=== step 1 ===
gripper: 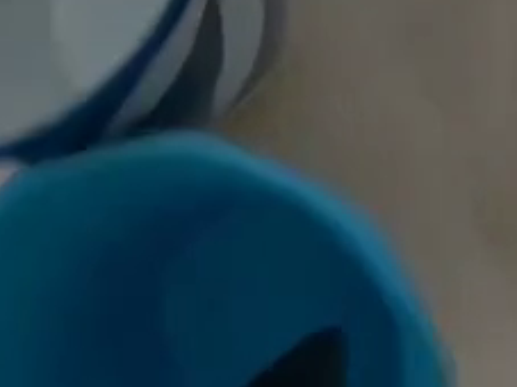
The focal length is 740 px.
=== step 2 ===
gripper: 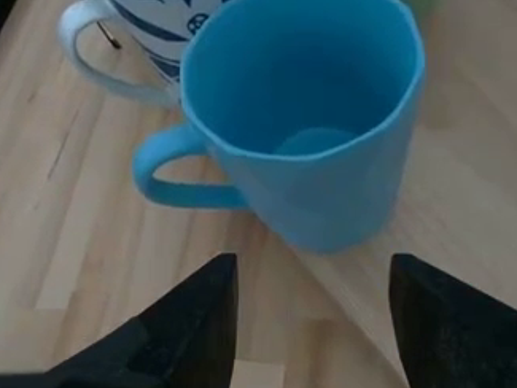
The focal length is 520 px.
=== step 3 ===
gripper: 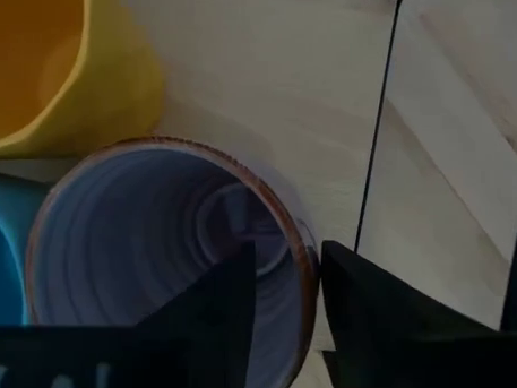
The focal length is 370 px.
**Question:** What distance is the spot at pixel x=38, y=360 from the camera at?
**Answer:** 3.4 centimeters

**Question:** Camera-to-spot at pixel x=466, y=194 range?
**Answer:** 23.0 centimeters

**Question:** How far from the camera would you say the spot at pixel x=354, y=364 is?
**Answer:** 7.9 centimeters

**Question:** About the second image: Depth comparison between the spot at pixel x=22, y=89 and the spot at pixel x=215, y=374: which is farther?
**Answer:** The spot at pixel x=22, y=89

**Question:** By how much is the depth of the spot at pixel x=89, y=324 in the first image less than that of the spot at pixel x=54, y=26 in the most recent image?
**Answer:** 3.4 centimeters

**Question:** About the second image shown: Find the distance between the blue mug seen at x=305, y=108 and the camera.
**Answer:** 24.9 centimeters

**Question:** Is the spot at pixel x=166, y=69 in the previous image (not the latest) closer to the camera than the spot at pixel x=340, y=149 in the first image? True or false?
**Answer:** False

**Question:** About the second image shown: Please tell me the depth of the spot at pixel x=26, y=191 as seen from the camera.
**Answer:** 36.1 centimeters

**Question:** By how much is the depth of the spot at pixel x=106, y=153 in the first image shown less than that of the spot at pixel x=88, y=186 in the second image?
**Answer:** 23.5 centimeters

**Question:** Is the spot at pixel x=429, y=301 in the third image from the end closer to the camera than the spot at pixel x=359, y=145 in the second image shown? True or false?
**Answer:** False

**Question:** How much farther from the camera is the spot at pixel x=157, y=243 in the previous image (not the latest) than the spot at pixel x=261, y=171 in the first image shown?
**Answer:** 20.4 centimeters

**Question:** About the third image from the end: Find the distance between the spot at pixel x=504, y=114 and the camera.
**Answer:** 18.3 centimeters

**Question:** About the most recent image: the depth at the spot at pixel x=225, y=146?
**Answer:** 18.9 centimeters

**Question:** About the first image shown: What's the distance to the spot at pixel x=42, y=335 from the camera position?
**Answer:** 14.5 centimeters

